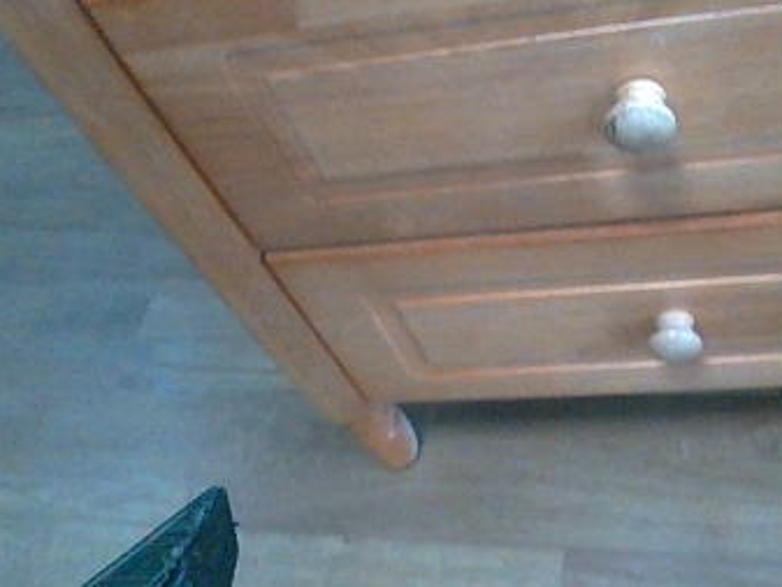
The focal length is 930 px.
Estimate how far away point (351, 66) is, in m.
0.333
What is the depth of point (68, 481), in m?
0.712
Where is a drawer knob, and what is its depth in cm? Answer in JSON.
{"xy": [639, 124], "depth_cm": 32.0}
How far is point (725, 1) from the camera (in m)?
0.297
